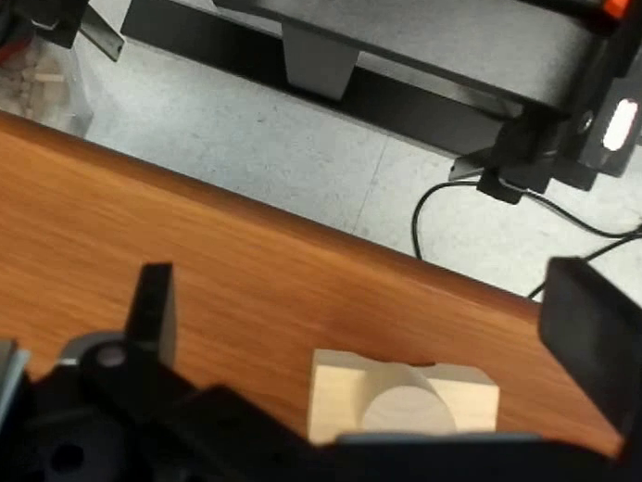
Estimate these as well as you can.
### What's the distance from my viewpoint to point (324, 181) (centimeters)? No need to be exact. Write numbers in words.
one hundred eight centimetres

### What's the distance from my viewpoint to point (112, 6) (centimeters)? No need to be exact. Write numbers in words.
one hundred eight centimetres

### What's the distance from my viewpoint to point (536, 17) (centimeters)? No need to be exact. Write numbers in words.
thirty centimetres

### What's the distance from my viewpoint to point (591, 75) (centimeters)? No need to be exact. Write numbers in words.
thirty centimetres

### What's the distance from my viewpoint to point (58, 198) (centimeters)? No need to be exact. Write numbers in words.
twenty-eight centimetres

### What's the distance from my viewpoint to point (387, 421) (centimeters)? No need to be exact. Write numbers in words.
twenty-five centimetres

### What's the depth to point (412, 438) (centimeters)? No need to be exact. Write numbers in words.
ten centimetres

